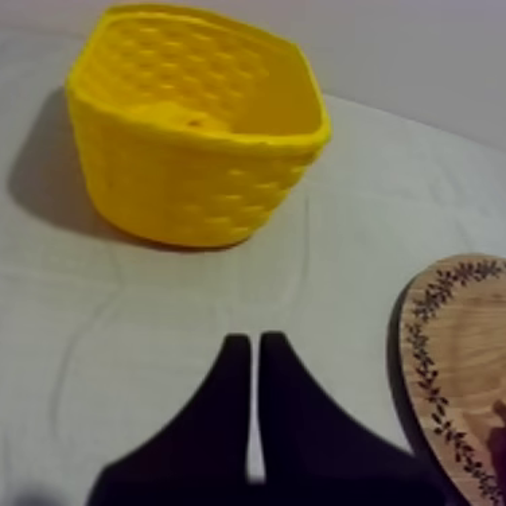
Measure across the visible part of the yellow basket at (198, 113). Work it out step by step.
Physical size ~ 17.4 cm
Opposite edges: (66, 88), (305, 168)
Size in pixels = sqrt((305 - 66)**2 + (168 - 88)**2) = 252 px
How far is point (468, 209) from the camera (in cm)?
59.5
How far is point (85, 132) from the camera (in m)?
0.33
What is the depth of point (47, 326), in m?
0.32
